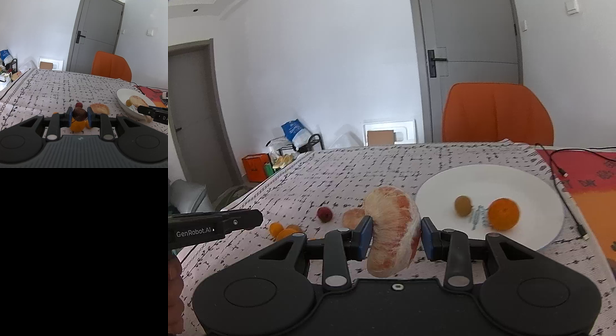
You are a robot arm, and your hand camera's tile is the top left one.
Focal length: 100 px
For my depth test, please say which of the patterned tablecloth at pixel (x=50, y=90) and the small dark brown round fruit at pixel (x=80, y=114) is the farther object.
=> The patterned tablecloth.
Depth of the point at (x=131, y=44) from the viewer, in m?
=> About 1.327 m.
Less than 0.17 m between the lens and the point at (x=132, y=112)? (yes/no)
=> No.
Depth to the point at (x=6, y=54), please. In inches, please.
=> About 50.6 in.
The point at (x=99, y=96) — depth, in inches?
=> About 15.1 in.
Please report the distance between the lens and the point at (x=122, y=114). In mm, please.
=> About 311 mm.
